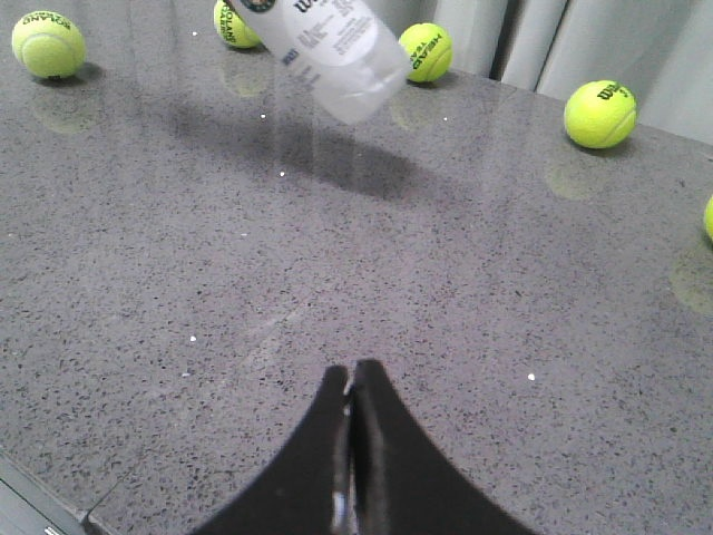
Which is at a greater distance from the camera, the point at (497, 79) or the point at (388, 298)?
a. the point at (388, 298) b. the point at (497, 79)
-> b. the point at (497, 79)
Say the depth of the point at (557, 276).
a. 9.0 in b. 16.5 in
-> b. 16.5 in
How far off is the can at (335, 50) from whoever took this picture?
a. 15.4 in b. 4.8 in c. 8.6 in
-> a. 15.4 in
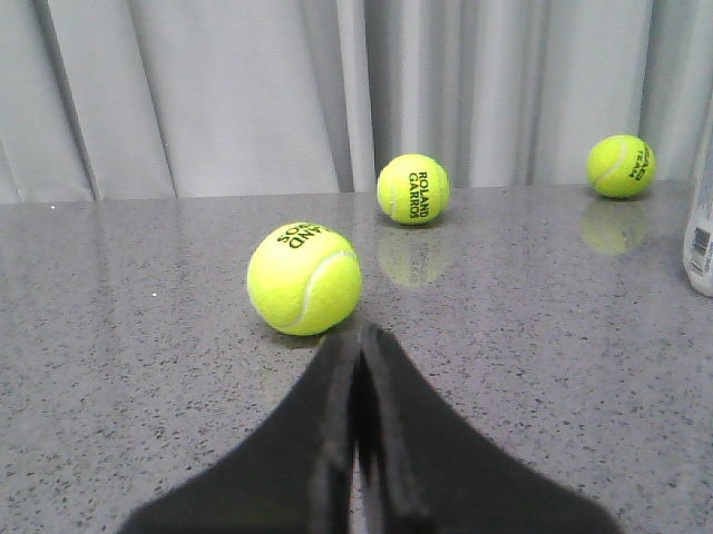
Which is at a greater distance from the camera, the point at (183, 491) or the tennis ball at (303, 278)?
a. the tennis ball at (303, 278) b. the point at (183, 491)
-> a. the tennis ball at (303, 278)
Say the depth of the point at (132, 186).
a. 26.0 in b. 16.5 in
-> a. 26.0 in
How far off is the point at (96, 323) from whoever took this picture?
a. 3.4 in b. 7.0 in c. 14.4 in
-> c. 14.4 in
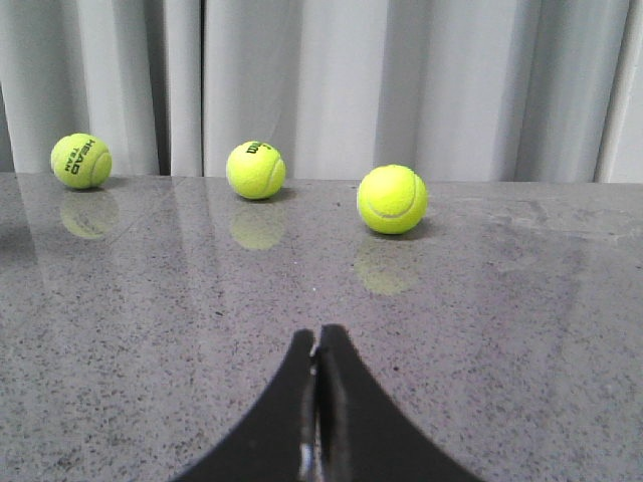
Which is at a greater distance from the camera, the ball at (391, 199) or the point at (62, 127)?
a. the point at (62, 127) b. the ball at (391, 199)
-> a. the point at (62, 127)
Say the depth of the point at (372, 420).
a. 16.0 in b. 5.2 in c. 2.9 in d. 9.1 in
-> c. 2.9 in
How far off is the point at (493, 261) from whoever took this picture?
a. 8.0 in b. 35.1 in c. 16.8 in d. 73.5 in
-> c. 16.8 in
